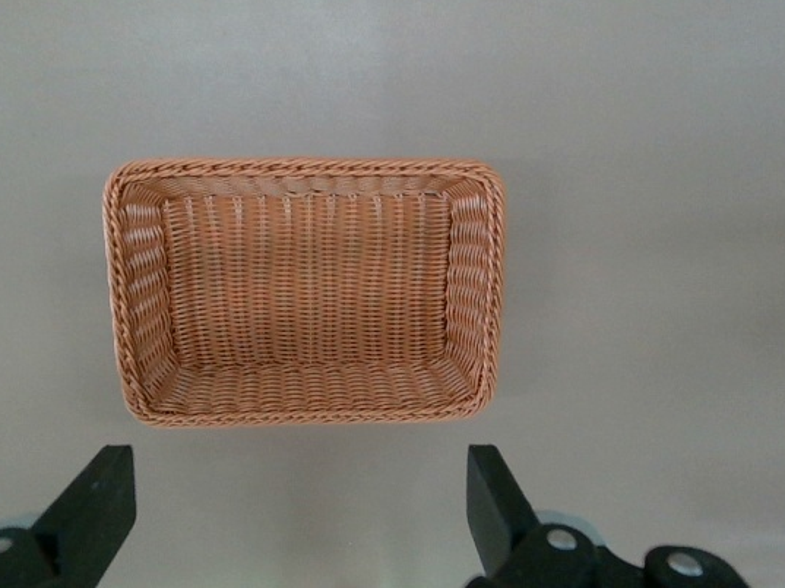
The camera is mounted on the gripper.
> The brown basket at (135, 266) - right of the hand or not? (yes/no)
no
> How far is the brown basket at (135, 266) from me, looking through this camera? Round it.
The camera depth at the brown basket at (135, 266) is 50 cm.
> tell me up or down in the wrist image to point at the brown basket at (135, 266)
The gripper, to aim squarely at the brown basket at (135, 266), must move in the image up.
